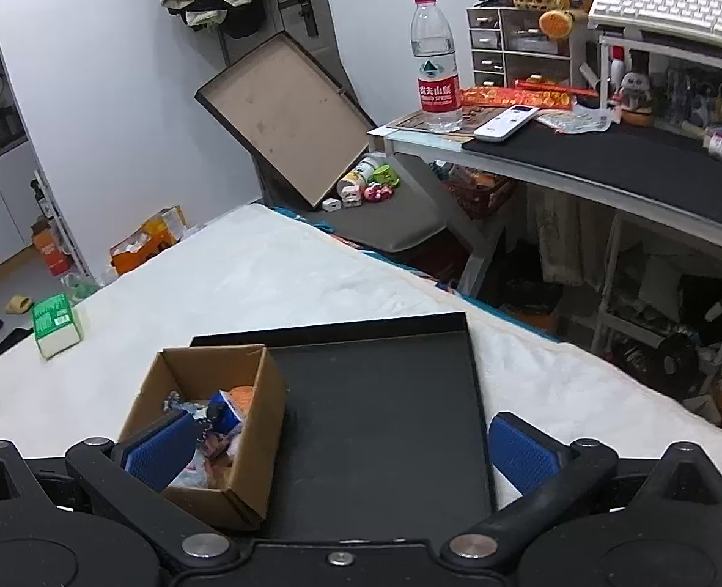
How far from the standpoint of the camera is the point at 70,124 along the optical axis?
1431mm

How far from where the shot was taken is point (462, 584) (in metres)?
0.05

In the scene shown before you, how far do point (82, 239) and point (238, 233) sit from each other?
107.7 centimetres

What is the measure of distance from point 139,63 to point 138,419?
1.64m

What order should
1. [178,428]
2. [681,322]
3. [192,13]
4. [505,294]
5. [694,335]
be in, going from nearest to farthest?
[178,428]
[694,335]
[681,322]
[505,294]
[192,13]

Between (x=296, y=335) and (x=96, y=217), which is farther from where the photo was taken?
(x=96, y=217)

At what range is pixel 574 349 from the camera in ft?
1.78

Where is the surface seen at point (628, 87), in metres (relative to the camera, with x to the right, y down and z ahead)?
(0.432, -0.331, 0.585)

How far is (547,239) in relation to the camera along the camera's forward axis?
35.00 inches

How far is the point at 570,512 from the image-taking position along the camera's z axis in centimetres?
6.6

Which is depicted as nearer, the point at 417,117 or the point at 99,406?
the point at 99,406

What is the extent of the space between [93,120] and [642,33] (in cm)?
181.1

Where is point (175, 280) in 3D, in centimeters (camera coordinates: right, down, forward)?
(-39.0, -2.8, 90.1)

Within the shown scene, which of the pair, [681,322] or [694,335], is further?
[681,322]

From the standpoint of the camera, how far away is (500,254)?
1079 mm

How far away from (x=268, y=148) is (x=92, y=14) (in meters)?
1.13

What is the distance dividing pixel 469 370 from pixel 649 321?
521mm

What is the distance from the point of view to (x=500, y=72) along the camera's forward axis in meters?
0.79

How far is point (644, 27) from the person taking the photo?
1.501 ft

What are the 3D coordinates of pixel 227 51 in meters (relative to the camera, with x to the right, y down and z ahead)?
(-0.579, -1.073, 1.744)

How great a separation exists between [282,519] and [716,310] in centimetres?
74.7

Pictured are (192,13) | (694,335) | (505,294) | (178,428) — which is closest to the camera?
(178,428)

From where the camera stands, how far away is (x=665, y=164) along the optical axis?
0.48 m
